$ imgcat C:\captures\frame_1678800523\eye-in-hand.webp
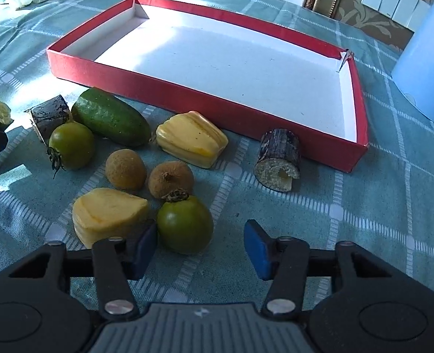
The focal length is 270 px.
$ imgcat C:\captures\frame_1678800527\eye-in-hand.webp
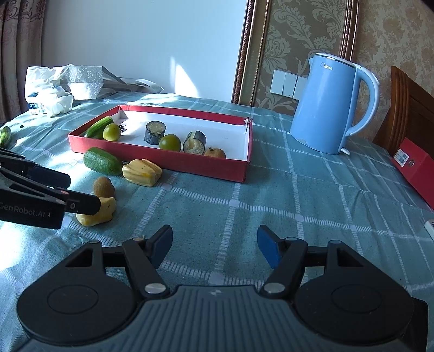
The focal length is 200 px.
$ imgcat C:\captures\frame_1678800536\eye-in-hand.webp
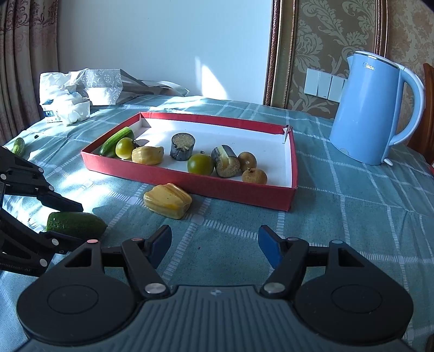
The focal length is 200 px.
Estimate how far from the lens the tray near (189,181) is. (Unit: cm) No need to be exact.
24 centimeters
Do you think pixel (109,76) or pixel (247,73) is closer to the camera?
Pixel (109,76)
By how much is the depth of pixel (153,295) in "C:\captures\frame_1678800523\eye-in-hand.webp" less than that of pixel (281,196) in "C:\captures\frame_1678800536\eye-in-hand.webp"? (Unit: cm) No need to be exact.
7 centimeters
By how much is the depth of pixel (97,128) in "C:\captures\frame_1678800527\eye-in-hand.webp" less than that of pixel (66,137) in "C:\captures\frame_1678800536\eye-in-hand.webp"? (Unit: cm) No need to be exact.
6 centimeters
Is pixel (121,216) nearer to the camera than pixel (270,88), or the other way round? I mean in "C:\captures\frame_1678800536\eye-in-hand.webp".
Pixel (121,216)
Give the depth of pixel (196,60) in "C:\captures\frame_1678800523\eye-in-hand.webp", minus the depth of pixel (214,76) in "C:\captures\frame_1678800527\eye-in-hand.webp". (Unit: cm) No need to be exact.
-46 centimeters
